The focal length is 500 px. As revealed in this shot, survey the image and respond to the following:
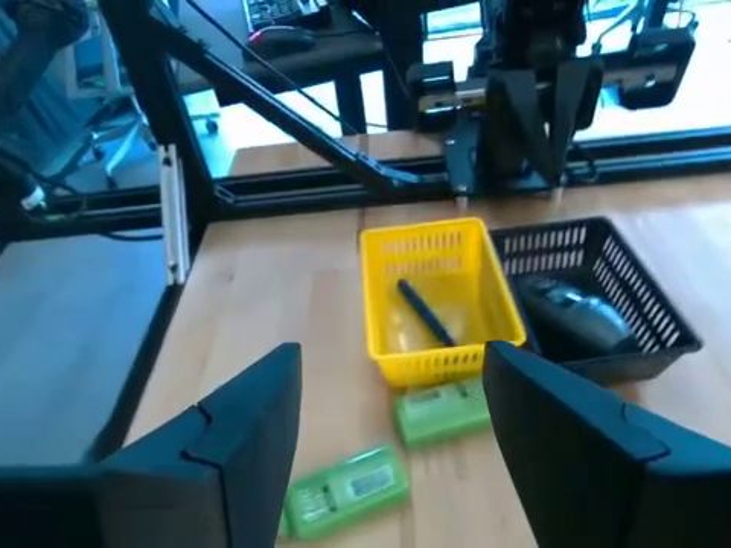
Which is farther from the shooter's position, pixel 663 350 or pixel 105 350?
pixel 105 350

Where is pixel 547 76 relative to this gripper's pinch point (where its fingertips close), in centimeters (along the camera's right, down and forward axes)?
(11.5, -15.2, 22.5)

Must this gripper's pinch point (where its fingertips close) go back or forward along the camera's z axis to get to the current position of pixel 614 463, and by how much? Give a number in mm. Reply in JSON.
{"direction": "back", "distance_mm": 47}

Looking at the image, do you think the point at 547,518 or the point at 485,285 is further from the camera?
the point at 485,285

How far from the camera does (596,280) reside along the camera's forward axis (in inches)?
17.95

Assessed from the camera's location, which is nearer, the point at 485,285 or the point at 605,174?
the point at 485,285

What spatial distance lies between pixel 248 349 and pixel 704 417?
36.2 cm

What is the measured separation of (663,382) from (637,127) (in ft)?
1.274

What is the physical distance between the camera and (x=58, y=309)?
5.650ft

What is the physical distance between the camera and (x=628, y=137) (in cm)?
61.0

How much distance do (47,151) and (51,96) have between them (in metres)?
0.276

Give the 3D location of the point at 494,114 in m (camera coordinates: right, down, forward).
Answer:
(0.091, -0.113, 0.352)

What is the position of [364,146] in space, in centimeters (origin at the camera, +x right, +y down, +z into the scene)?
(-0.1, -17.8, 68.9)

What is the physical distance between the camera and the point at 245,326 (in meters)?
0.470

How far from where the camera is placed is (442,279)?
1.587 ft

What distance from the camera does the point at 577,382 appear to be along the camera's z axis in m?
0.083

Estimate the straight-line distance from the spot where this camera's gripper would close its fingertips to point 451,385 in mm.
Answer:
272

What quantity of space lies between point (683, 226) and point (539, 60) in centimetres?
28.7

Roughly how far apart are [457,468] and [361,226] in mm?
301

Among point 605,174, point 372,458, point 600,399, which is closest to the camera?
point 600,399

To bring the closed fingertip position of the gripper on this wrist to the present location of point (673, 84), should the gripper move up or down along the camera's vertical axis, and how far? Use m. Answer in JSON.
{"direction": "up", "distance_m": 0.148}

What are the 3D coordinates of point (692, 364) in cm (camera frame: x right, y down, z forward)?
(25.4, 7.1, 38.6)

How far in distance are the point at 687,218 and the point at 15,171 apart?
2.493 feet

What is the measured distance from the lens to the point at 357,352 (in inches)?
17.00

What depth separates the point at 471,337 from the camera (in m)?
0.427

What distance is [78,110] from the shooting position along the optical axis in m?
2.640

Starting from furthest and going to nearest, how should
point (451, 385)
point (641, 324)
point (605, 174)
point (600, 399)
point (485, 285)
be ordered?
point (605, 174)
point (485, 285)
point (641, 324)
point (451, 385)
point (600, 399)
